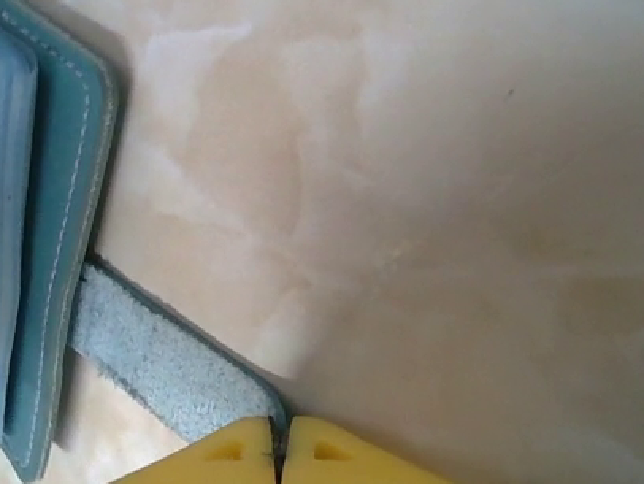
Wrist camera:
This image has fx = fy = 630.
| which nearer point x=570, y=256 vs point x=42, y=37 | point x=570, y=256 |
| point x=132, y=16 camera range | 0.092 metres |
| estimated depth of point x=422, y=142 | 0.072 metres |
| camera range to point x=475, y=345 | 0.076 metres |
